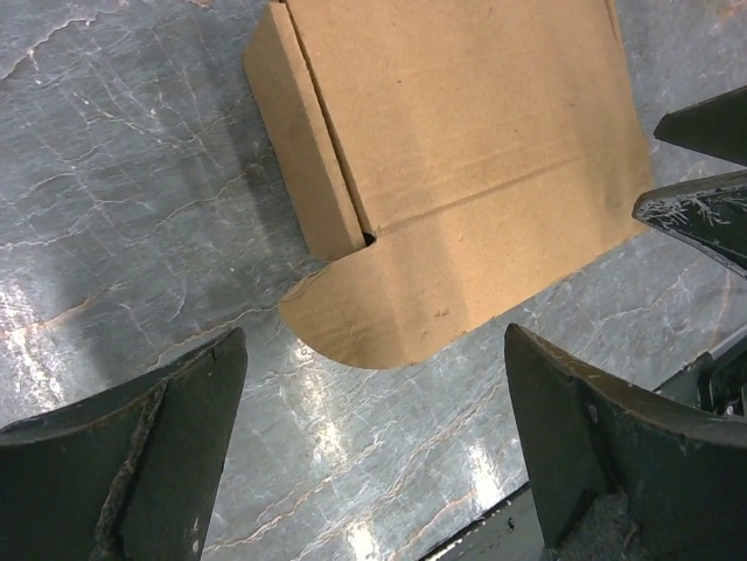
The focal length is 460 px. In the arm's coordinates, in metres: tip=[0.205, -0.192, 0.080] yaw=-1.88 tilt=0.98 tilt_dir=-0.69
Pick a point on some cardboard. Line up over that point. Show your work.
Cardboard: pixel (465, 133)
Spot straight below the gripper: (352, 337)
Gap right in the image: about 0.049 m
Gap up in the image: about 0.080 m
Image right, in the arm's axes = (cos(yaw), sin(yaw)) = (cos(-1.88), sin(-1.88)) = (-0.304, -0.953)
Image up, in the arm's axes = (-sin(yaw), cos(yaw)) = (0.953, -0.304)
Move = gap right * image right + gap up * image up = 0.049 * (-0.304, -0.953) + 0.080 * (0.953, -0.304) = (0.061, -0.071) m
New position = tip + move = (0.205, -0.192) + (0.061, -0.071) = (0.266, -0.263) m
Distance to move = sqrt(0.061^2 + (-0.071)^2) = 0.094 m
Lined up before moving (within 0.02 m)? 0.094 >= 0.02, so no
